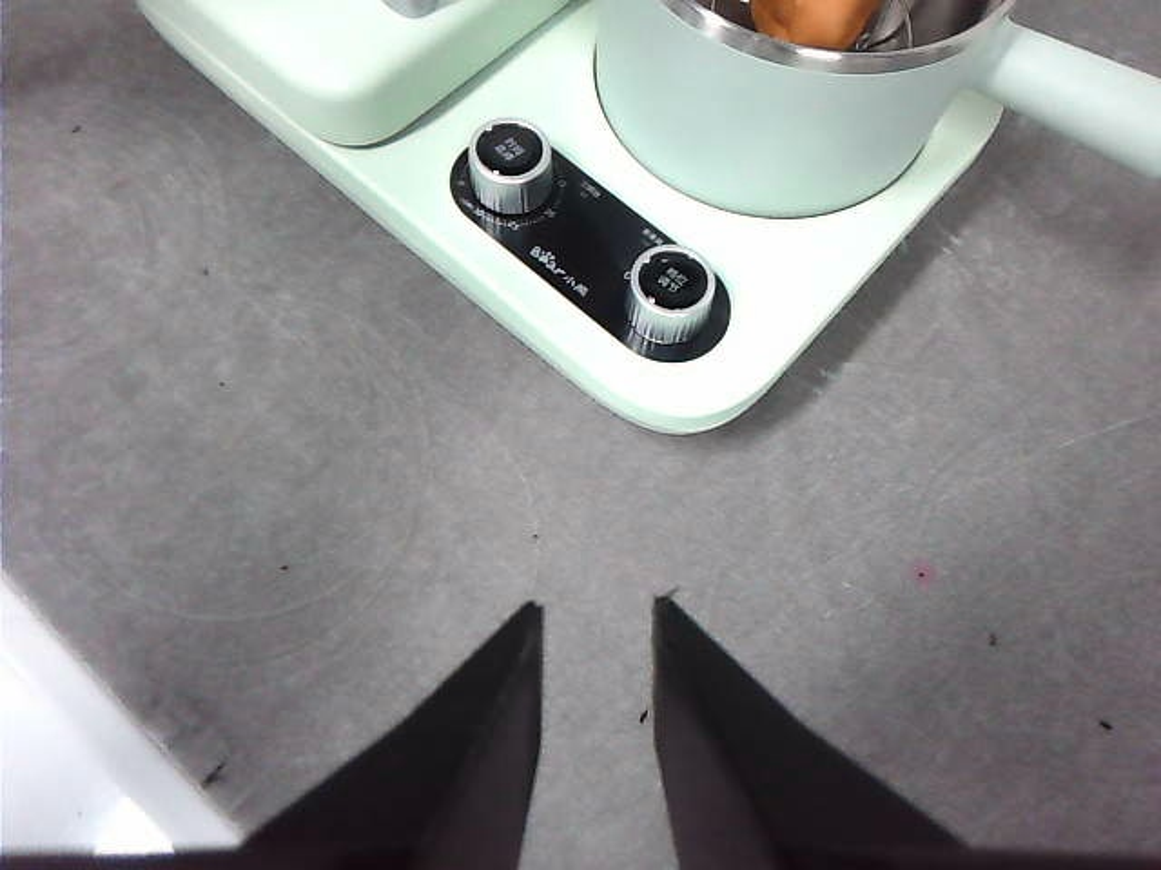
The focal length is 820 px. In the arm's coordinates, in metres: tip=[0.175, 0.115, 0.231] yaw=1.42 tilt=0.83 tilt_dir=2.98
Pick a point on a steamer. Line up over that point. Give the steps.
Steamer: at (782, 118)
Going straight down, the gripper lands at: (581, 756)
Error right in the image ~ 0.067 m
Error up in the image ~ 0.203 m
Image right, in the arm's axes = (cos(yaw), sin(yaw)) = (cos(1.42), sin(1.42)) = (0.150, 0.989)
Image up, in the arm's axes = (-sin(yaw), cos(yaw)) = (-0.989, 0.150)
Move = error right * image right + error up * image up = 0.067 * (0.150, 0.989) + 0.203 * (-0.989, 0.150) = (-0.191, 0.097) m
Goal = tip + move = (0.175, 0.115) + (-0.191, 0.097) = (-0.016, 0.212) m
Length of the move = sqrt((-0.191)**2 + 0.097**2) = 0.214 m
Lined up already (within 0.02 m)? 0.214 >= 0.02, so no
